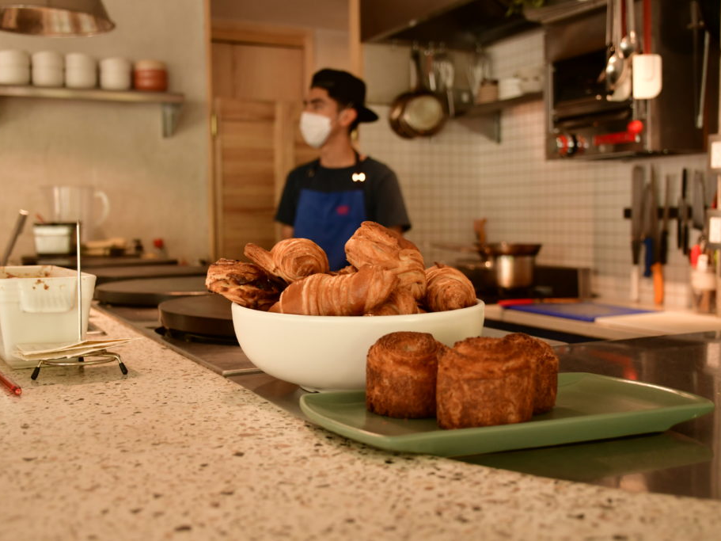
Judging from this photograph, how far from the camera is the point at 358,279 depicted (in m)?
0.79

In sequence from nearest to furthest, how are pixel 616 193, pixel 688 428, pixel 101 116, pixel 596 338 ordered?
1. pixel 688 428
2. pixel 596 338
3. pixel 616 193
4. pixel 101 116

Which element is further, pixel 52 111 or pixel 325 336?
pixel 52 111

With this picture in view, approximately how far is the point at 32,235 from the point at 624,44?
2.96 m

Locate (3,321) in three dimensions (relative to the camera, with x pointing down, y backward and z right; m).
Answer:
(0.06, -1.02, -0.45)

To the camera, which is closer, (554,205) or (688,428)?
(688,428)

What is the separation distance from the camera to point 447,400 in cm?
66

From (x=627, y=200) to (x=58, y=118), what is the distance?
111 inches

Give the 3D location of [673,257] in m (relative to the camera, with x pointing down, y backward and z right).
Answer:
(-0.05, -3.25, 1.27)

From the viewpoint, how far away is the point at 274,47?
19.2 ft

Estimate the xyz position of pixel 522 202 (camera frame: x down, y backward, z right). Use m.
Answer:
(-0.35, -4.13, 0.84)

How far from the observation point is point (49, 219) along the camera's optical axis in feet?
12.9

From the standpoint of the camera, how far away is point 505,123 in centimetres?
426

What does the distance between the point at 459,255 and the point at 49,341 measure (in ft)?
11.2

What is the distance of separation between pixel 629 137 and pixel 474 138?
59.1 inches

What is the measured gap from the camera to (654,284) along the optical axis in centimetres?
327

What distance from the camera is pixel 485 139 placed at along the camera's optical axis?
4364 millimetres

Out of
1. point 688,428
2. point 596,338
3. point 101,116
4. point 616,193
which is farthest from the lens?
point 101,116

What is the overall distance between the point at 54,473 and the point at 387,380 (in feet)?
0.92

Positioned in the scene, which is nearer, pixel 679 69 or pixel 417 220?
pixel 679 69

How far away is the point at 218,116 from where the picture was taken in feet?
14.7

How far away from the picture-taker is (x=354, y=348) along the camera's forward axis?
79 cm

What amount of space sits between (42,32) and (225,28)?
320 centimetres
